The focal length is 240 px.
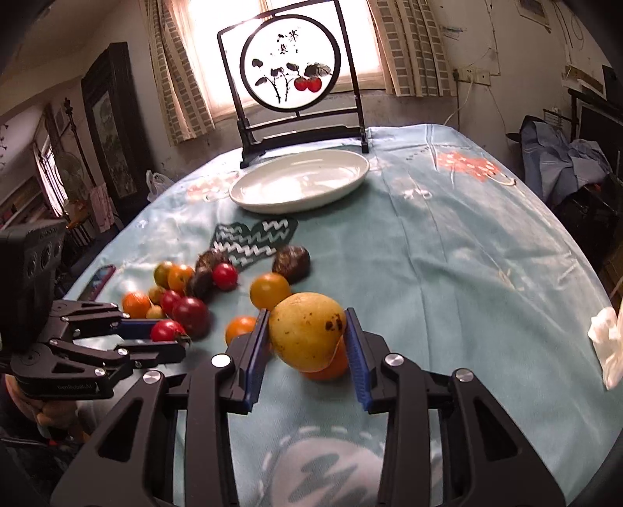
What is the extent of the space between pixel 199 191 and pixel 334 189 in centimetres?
39.8

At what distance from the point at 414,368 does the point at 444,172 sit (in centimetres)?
39.5

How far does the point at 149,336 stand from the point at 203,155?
153.9 centimetres

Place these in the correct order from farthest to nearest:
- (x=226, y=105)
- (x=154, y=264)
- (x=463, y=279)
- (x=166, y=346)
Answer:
(x=226, y=105) > (x=154, y=264) > (x=463, y=279) > (x=166, y=346)

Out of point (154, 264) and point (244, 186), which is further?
point (244, 186)

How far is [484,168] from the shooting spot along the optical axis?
34.8cm

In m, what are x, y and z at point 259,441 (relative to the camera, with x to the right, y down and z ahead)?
(-0.032, 0.121, 0.118)

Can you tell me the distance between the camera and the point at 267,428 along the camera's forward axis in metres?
0.129

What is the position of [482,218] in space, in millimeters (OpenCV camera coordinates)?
(220, -45, 243)

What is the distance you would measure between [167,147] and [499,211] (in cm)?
186.9

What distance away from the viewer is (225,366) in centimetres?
7.4

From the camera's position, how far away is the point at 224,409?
62 mm

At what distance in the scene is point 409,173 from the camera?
0.373 meters

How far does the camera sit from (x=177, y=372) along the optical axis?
0.181 metres

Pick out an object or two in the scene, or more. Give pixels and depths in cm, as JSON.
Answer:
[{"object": "fruit-strewn tablecloth", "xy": [448, 250], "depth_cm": 21.6}]

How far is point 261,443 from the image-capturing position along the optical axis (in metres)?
0.117

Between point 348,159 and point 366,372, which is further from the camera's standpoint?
point 348,159

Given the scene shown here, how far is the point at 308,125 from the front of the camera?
116.1 centimetres
